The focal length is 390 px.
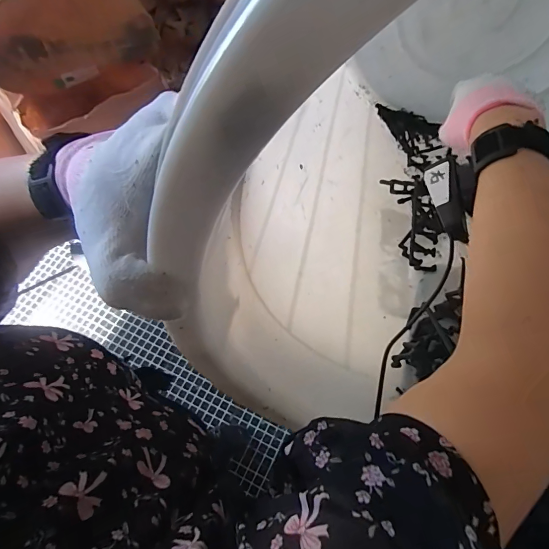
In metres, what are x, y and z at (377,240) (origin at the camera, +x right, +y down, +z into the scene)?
(0.119, -0.040, 0.452)

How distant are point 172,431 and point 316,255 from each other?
0.656ft

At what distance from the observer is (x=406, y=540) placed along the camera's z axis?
0.491 feet

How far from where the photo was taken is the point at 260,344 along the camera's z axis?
28.4 centimetres

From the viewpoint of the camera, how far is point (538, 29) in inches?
17.68

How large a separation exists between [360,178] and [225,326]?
1.042 feet

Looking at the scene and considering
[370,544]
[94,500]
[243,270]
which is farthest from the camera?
[243,270]

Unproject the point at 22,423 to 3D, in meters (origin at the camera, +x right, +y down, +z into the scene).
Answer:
(-0.134, 0.079, 0.207)

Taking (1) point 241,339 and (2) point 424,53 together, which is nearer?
(1) point 241,339

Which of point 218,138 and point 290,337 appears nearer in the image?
point 218,138

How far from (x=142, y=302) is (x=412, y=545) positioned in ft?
0.458

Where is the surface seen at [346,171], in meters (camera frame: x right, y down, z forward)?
(0.085, -0.122, 0.463)

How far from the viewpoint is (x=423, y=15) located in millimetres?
458

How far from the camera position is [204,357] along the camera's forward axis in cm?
22.6

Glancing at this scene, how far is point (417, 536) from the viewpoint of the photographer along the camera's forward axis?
150 mm

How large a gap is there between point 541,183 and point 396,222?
0.204m

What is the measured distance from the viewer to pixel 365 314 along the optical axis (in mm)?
398

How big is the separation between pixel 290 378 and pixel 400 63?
444mm

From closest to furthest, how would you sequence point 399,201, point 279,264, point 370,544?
point 370,544, point 279,264, point 399,201

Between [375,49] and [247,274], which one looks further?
[375,49]

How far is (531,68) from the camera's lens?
1.606ft

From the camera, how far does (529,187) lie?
0.281 metres

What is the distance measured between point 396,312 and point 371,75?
338 millimetres
